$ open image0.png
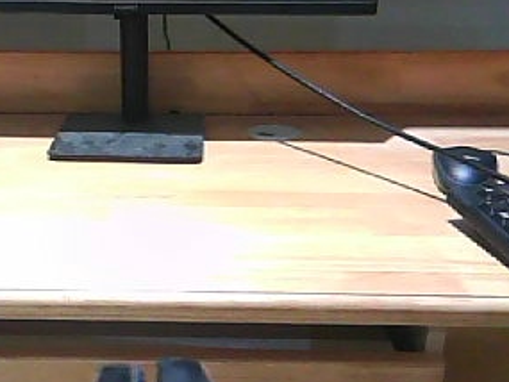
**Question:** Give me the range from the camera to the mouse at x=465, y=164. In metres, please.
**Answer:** 0.901

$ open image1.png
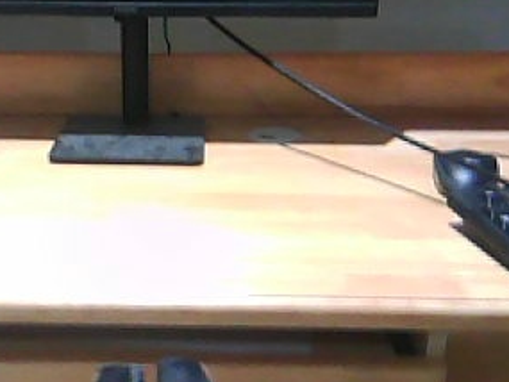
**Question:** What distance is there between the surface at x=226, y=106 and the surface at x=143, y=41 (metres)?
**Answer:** 0.153

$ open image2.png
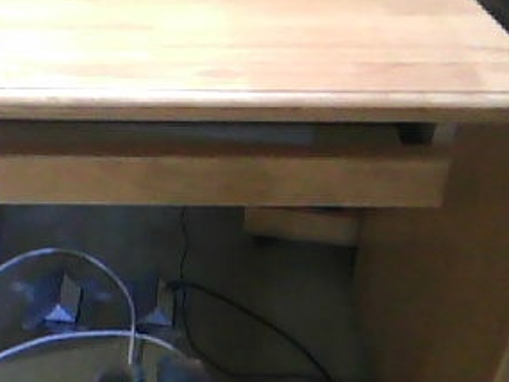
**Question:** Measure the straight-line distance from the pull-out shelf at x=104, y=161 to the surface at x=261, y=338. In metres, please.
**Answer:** 0.823

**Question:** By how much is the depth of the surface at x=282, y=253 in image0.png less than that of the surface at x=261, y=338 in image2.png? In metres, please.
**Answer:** 0.685

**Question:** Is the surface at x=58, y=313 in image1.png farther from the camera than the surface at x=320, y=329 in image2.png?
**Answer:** no

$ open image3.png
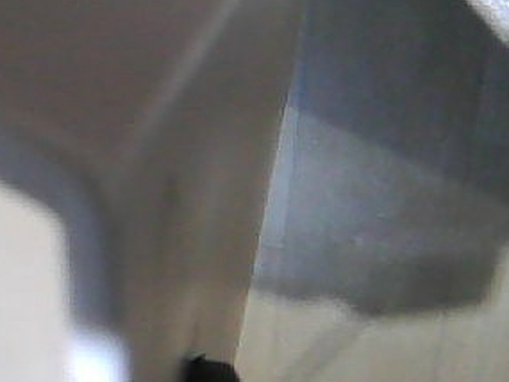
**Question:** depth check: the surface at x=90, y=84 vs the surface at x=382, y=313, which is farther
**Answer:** surface at x=382, y=313

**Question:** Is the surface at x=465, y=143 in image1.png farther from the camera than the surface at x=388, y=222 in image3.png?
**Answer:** yes

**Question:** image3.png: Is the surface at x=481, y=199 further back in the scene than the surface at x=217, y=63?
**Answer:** yes

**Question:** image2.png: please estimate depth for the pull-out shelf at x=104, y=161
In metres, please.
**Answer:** 0.668

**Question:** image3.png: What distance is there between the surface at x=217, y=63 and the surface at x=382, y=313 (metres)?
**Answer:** 0.540

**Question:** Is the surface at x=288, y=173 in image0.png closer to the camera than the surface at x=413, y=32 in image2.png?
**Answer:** no

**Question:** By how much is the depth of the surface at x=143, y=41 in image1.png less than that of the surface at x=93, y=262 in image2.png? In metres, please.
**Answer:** 0.482

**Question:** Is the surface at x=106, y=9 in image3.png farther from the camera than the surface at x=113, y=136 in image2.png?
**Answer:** no

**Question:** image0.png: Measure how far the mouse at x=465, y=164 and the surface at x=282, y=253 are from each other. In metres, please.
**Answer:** 0.246

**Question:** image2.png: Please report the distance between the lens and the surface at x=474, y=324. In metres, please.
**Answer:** 0.929

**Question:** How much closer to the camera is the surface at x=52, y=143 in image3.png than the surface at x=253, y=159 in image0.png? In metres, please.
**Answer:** 0.916

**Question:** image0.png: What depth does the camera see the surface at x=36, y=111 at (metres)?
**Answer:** 1.127

